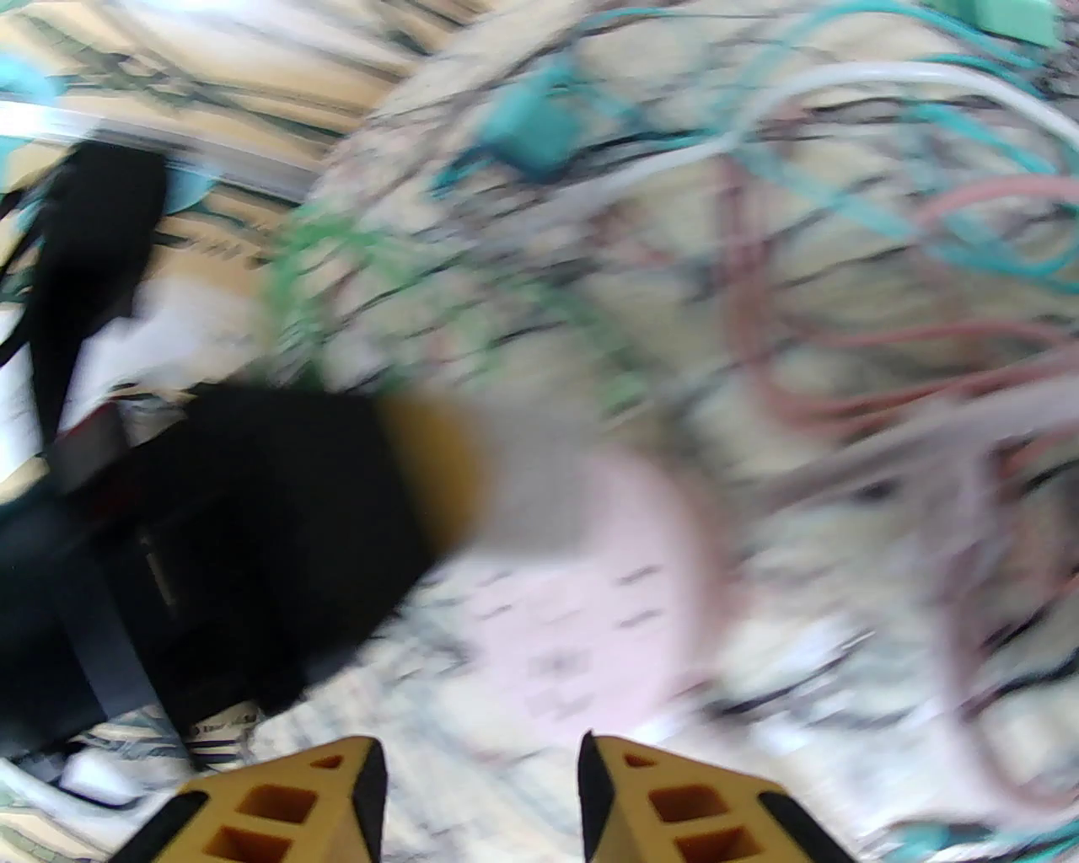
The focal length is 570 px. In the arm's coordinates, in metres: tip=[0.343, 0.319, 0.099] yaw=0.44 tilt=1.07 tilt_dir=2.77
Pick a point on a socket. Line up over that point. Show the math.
Socket: at (591, 607)
Spot straight below the gripper: (750, 640)
Gap right in the image: about -0.066 m
Gap up in the image: about 0.010 m
Image right, in the arm's axes = (cos(yaw), sin(yaw)) = (cos(0.44), sin(0.44)) = (0.905, 0.426)
Image up, in the arm's axes = (-sin(yaw), cos(yaw)) = (-0.426, 0.905)
Move = gap right * image right + gap up * image up = -0.066 * (0.905, 0.426) + 0.010 * (-0.426, 0.905) = (-0.064, -0.019) m
New position = tip + move = (0.343, 0.319) + (-0.064, -0.019) = (0.279, 0.300) m
Distance to move = sqrt((-0.064)^2 + (-0.019)^2) = 0.067 m
Lined up before the move (within 0.02 m)? 0.067 >= 0.02, so no
